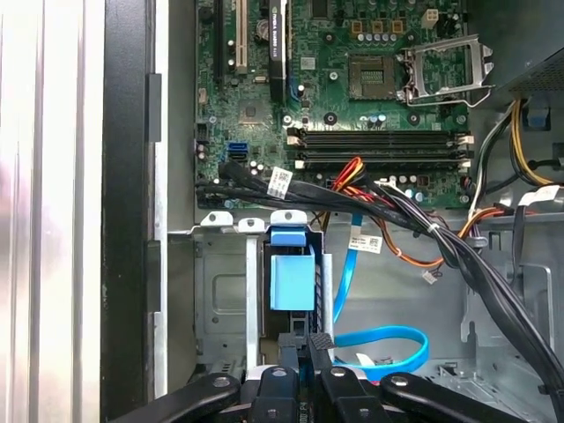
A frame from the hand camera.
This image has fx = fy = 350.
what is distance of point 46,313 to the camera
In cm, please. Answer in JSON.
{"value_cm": 32}
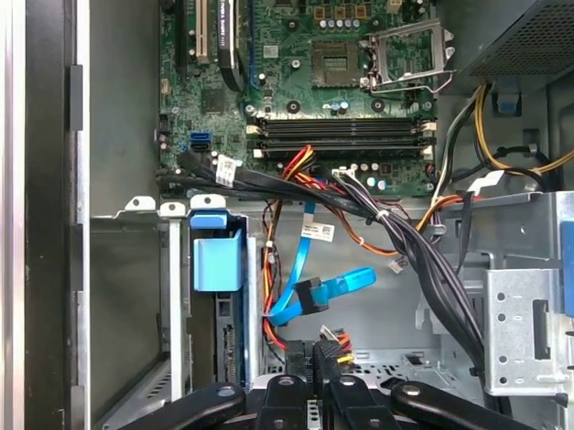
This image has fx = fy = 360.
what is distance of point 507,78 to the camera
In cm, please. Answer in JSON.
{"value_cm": 30}
